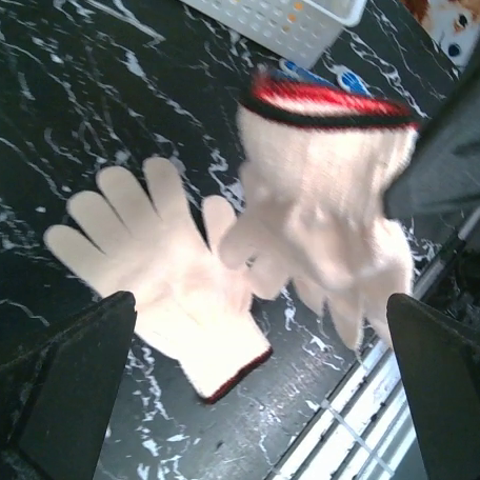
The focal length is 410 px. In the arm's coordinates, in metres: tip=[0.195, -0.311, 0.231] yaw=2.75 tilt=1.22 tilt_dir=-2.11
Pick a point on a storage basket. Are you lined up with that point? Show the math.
Storage basket: at (297, 25)
Spot straight below the gripper: (165, 348)
Offset right in the image ≈ 0.098 m
Offset up in the image ≈ 0.318 m
Image right, in the arm's axes = (cos(yaw), sin(yaw)) = (cos(2.75), sin(2.75)) = (-0.924, 0.382)
Image up, in the arm's axes = (-sin(yaw), cos(yaw)) = (-0.382, -0.924)
Move = offset right * image right + offset up * image up = 0.098 * (-0.924, 0.382) + 0.318 * (-0.382, -0.924) = (-0.212, -0.256) m
Goal = tip + move = (0.195, -0.311) + (-0.212, -0.256) = (-0.017, -0.567) m
Length of the move = sqrt((-0.212)^2 + (-0.256)^2) = 0.332 m
Lined up (within 0.02 m)? 0.332 >= 0.02, so no
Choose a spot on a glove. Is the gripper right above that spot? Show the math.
Glove: at (142, 248)
Spot straight below the gripper: (165, 348)
Offset right in the image ≈ -0.026 m
Offset up in the image ≈ 0.081 m
Image right, in the arm's axes = (cos(yaw), sin(yaw)) = (cos(2.75), sin(2.75)) = (-0.924, 0.382)
Image up, in the arm's axes = (-sin(yaw), cos(yaw)) = (-0.382, -0.924)
Move = offset right * image right + offset up * image up = -0.026 * (-0.924, 0.382) + 0.081 * (-0.382, -0.924) = (-0.007, -0.085) m
Goal = tip + move = (0.195, -0.311) + (-0.007, -0.085) = (0.188, -0.396) m
Length of the move = sqrt((-0.007)^2 + (-0.085)^2) = 0.085 m
Lined up (within 0.02 m)? 0.085 >= 0.02, so no
